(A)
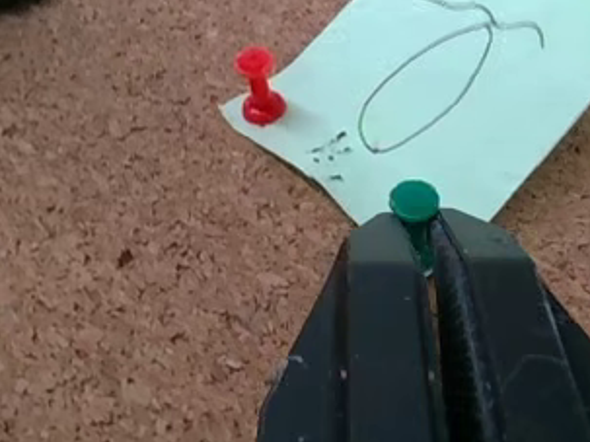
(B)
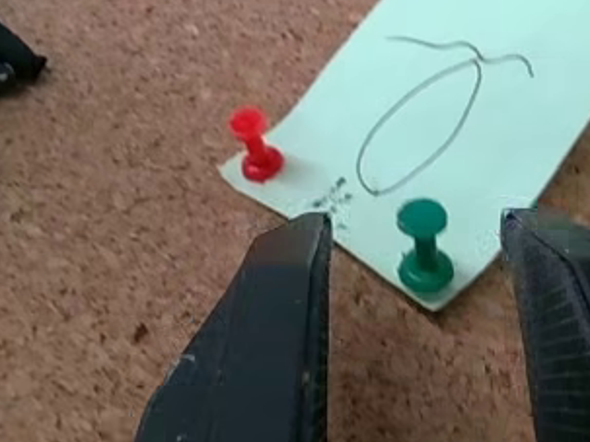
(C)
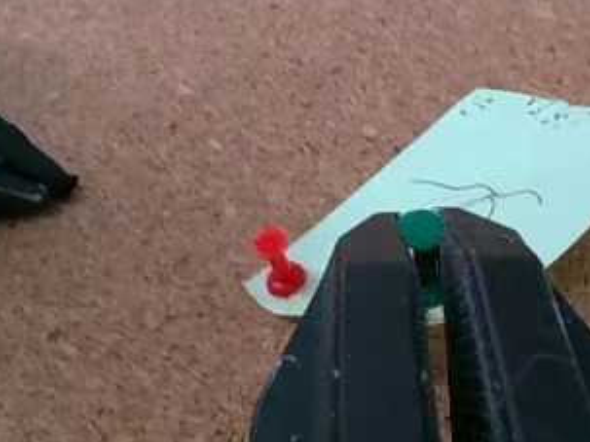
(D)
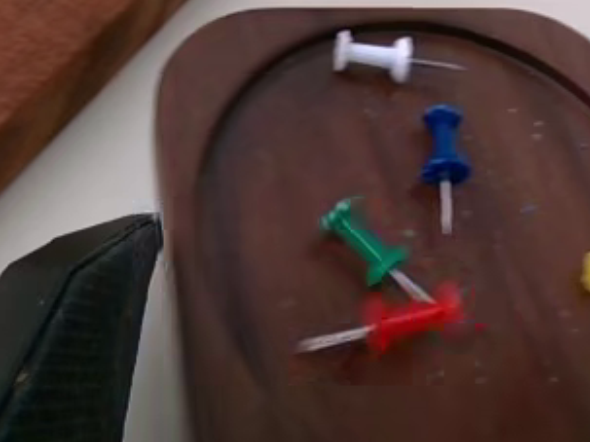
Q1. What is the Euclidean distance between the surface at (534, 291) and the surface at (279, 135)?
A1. approx. 5.2 cm

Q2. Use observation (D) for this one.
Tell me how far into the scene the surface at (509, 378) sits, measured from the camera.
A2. approx. 12.2 cm

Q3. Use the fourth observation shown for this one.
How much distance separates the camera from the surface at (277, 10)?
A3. approx. 14.4 cm

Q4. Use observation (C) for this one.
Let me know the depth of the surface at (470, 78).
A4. approx. 18.0 cm

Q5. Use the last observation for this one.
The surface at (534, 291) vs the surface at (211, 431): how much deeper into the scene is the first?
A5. approx. 2.3 cm

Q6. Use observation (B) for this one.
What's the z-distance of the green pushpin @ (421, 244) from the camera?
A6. approx. 10.8 cm

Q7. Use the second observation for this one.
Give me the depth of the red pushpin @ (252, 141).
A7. approx. 12.9 cm

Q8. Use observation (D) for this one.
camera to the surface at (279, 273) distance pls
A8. approx. 12.1 cm

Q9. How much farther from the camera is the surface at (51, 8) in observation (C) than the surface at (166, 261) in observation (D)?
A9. 11.8 cm

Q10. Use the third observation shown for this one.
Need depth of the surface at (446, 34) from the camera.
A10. approx. 19.4 cm

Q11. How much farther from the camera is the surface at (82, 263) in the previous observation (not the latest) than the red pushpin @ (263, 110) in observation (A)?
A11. 2.4 cm

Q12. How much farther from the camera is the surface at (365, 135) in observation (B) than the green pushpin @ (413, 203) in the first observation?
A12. 3.1 cm

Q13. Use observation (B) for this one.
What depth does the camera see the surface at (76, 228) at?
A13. approx. 13.3 cm

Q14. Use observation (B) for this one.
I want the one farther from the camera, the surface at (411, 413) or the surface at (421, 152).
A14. the surface at (421, 152)

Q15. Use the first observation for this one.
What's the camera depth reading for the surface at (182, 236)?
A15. approx. 11.8 cm

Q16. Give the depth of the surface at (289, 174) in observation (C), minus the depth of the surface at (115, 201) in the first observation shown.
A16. 4.3 cm

